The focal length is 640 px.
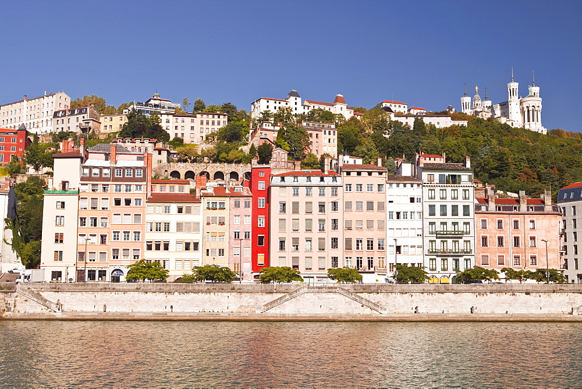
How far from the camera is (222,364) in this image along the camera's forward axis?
38.6m

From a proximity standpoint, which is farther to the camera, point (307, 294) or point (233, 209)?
point (233, 209)

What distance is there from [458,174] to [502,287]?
18.3m

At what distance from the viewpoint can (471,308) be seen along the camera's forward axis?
195ft

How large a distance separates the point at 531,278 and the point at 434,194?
46.8ft

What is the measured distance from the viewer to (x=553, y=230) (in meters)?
74.6

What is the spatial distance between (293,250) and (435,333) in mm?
23759

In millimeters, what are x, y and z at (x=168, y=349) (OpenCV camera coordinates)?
(-8216, 10362, 43000)

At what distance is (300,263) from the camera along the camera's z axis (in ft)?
233

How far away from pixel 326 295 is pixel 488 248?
2470 cm

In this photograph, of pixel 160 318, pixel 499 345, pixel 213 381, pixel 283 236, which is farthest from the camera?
pixel 283 236

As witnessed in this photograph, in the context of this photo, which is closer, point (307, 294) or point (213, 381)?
point (213, 381)

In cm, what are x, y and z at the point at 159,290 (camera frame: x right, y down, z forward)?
(-1198, 870, 5825)

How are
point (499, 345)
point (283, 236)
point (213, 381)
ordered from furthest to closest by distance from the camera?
point (283, 236) > point (499, 345) > point (213, 381)

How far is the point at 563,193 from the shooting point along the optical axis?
79.4 m

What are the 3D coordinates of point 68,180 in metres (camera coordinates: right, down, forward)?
(-25.86, -1.59, 74.69)

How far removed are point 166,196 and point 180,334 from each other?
27.8 metres

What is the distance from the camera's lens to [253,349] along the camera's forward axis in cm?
4325

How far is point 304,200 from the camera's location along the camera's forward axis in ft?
239

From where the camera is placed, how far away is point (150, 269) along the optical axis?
62.8m

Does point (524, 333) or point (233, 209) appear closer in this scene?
point (524, 333)

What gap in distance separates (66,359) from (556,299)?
1733 inches

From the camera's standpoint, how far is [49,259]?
230 feet
